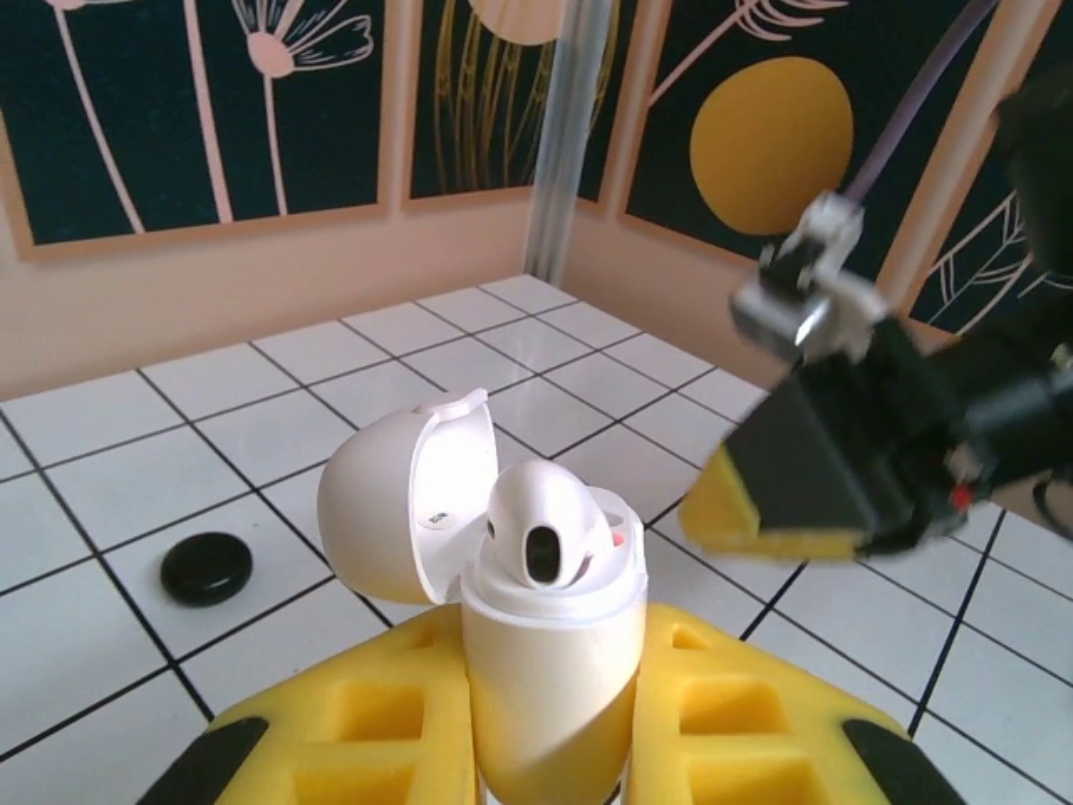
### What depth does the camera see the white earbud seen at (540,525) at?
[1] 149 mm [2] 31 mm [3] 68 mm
3

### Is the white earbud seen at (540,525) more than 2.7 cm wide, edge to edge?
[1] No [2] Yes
1

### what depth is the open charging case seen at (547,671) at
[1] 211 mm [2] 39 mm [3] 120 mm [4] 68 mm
4

